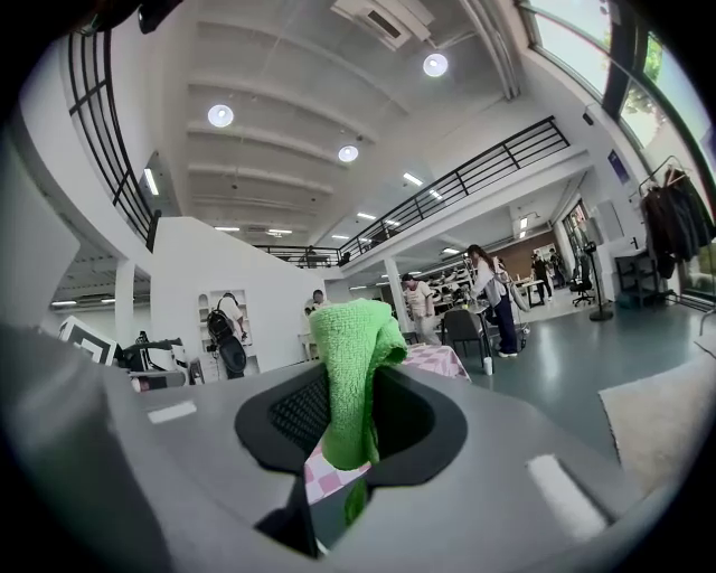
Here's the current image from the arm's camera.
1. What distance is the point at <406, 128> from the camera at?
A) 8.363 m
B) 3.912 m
B
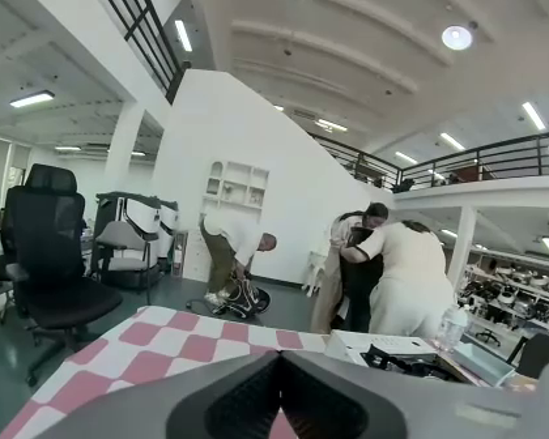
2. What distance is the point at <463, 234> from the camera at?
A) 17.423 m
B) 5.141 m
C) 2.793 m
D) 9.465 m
C
